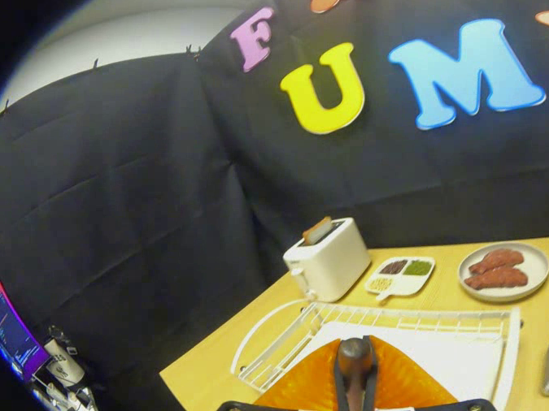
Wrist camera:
### In this picture, how far from the camera is the boxy white toaster at <327, 258>?
About 0.601 meters

### Where along the depth axis is the spot at pixel <433, 340>, counting from the camera?
About 0.312 meters

### Which one is closer up, the spot at pixel <355, 143> or the spot at pixel <542, 131>?
The spot at pixel <542, 131>

### For the log: distance between the boxy white toaster at <327, 258> and the spot at pixel <355, 143>?
About 0.410 meters

### What depth does the camera see the spot at pixel <267, 284> at?
About 1.224 meters

### How far does the spot at pixel <497, 277> lie from the point of view of this shot?
About 0.359 meters

### Estimate the distance between the camera and the spot at pixel <334, 209>.
About 0.902 meters

